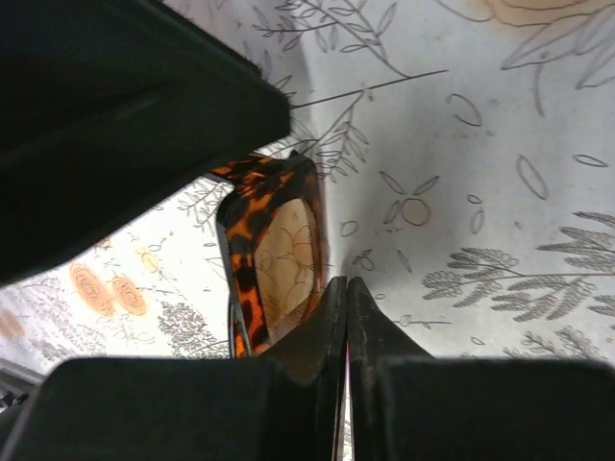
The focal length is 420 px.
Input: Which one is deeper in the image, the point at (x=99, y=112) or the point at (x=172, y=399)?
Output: Probably the point at (x=99, y=112).
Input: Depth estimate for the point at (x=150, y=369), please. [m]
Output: Approximately 0.034 m.
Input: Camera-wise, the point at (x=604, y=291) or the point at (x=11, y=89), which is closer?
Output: It looks like the point at (x=11, y=89) is nearer.
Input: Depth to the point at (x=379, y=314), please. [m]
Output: About 0.105 m.
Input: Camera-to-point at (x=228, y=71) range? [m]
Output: 0.098 m or so.
